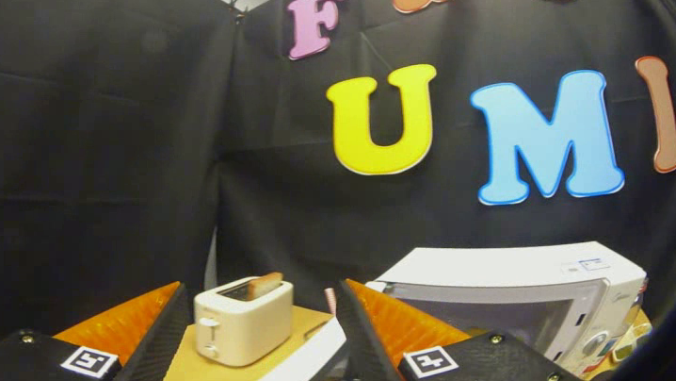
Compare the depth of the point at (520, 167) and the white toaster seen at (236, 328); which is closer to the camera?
The white toaster seen at (236, 328)
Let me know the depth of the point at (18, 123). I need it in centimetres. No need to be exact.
43 centimetres
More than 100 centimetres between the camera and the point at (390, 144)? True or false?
False
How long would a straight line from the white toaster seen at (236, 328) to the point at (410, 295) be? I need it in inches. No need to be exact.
11 inches
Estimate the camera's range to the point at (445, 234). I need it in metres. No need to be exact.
0.66 metres
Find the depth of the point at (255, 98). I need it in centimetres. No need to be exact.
98 centimetres
